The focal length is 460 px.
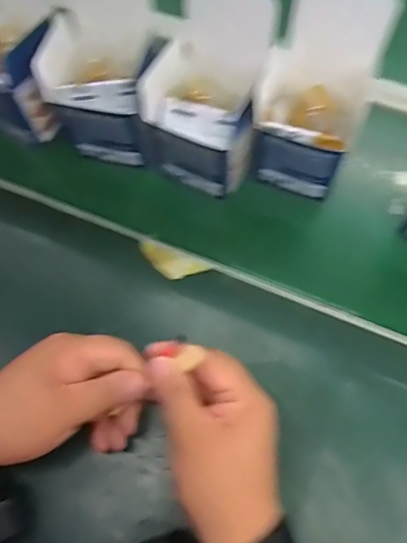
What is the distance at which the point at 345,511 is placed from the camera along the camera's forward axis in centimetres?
37.2

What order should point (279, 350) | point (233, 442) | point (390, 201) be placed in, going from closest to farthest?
point (233, 442)
point (279, 350)
point (390, 201)

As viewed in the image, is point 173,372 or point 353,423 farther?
point 353,423

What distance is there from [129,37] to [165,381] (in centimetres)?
32.0

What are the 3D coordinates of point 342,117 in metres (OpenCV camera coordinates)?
(0.130, -0.143, 0.405)

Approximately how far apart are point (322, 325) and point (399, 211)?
157mm

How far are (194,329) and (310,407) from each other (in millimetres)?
120

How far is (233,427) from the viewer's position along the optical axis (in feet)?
1.037

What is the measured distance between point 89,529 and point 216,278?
21.3 centimetres

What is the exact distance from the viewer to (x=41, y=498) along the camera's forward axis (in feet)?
1.209

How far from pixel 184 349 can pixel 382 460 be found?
0.604 ft

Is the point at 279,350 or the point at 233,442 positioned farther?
the point at 279,350

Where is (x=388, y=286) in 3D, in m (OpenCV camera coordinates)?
(0.197, 0.014, 0.485)

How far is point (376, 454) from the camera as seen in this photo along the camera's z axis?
381mm

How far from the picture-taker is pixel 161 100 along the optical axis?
0.407 meters

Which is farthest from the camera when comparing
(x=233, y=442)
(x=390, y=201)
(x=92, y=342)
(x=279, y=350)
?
(x=390, y=201)

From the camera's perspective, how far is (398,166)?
476mm

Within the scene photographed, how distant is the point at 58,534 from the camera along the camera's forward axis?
36.2cm

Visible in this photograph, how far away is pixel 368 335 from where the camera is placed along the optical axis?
403mm

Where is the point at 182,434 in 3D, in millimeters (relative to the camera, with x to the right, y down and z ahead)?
(-13, 104, 318)

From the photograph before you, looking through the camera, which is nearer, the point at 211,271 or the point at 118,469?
the point at 118,469

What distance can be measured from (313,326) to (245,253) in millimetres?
132

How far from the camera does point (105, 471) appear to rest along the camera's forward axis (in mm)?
387
